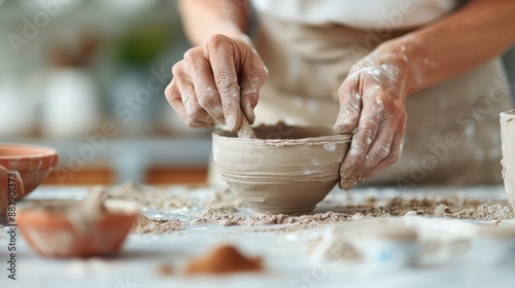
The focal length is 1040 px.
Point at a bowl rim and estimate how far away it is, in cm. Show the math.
Position in the image: (286, 140)
Edge pixels: (211, 135), (351, 138)
Span in the image = √((351 − 211)² + (138 − 135)²) = 140 px
True span ≈ 14.5 cm
Distance = focal length × true span / span in the image = 1040 × 14.5 / 140 = 107.7 cm
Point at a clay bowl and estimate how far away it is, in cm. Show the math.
Position in the image: (281, 166)
Edge pixels: (216, 167), (340, 165)
Span in the image = √((340 − 216)² + (167 − 165)²) = 124 px
True span ≈ 12.8 cm
Distance = focal length × true span / span in the image = 1040 × 12.8 / 124 = 107.4 cm
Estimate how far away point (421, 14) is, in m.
1.369
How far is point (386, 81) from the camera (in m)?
1.162
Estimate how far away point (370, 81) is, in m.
1.146
